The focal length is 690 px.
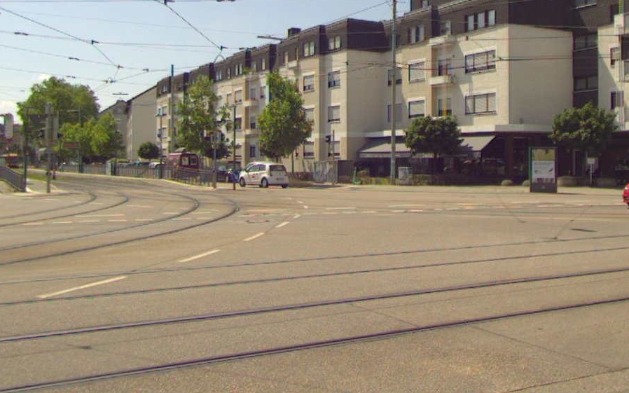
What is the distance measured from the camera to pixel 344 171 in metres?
47.7

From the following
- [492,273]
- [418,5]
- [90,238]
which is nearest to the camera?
[492,273]

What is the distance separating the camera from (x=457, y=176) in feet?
143

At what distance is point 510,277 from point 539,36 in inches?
1605

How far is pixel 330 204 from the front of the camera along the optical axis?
22681 millimetres

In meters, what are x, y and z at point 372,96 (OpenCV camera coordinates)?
(4.78, -7.95, 56.23)

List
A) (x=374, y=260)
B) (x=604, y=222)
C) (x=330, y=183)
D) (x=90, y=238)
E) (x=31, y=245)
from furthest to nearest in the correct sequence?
(x=330, y=183) > (x=604, y=222) > (x=90, y=238) > (x=31, y=245) > (x=374, y=260)

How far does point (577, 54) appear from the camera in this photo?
4662 centimetres

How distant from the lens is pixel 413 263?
32.3 ft

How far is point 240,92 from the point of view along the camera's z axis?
70.4 m

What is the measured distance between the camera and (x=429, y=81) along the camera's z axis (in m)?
50.0

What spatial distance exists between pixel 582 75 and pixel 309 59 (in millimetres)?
22044

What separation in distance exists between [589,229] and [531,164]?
2306 centimetres

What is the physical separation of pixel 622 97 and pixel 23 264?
42072 millimetres

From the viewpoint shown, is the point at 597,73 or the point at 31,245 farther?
the point at 597,73

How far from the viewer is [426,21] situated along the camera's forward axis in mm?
50199

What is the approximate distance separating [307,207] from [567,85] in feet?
108

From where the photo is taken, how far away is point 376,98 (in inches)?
2221

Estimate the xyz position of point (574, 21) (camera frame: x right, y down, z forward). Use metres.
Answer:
(17.81, -11.56, 46.83)

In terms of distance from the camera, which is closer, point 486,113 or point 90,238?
point 90,238

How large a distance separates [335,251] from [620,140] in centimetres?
3851

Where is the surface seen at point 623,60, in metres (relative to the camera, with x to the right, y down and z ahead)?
(18.97, -8.05, 42.11)

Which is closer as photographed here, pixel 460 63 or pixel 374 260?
pixel 374 260
